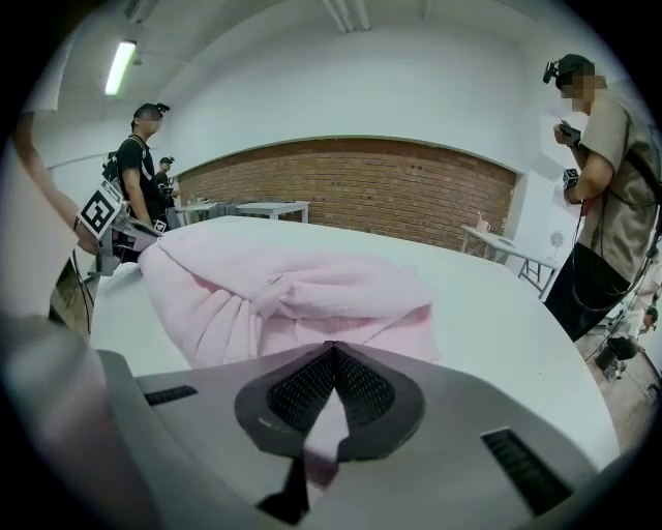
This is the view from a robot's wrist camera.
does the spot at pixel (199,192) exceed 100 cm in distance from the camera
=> yes
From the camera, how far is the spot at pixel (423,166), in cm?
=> 119.0 cm
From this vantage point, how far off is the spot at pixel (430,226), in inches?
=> 54.9 in
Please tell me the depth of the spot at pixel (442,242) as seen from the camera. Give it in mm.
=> 1416 mm
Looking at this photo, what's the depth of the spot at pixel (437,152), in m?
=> 1.093 m
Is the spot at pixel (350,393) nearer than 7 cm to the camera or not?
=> no
